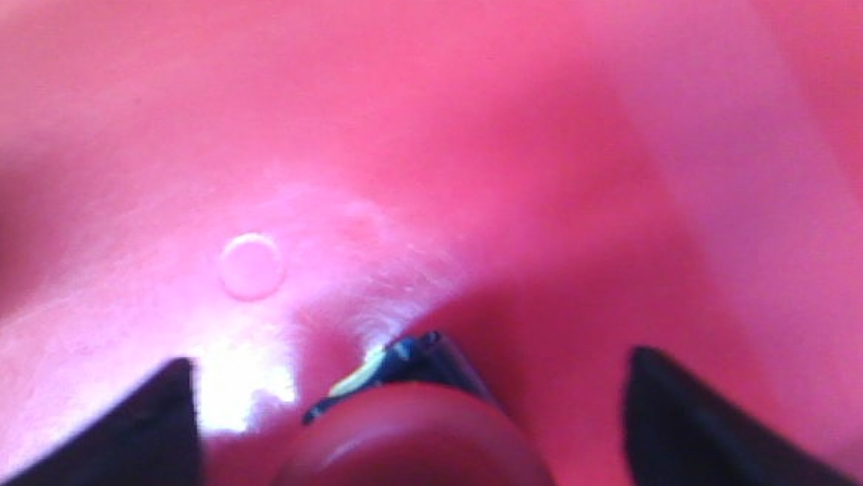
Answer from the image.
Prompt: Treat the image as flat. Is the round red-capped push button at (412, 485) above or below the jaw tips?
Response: Below.

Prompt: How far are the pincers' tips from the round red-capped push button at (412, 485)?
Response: Approximately 3.4 cm.

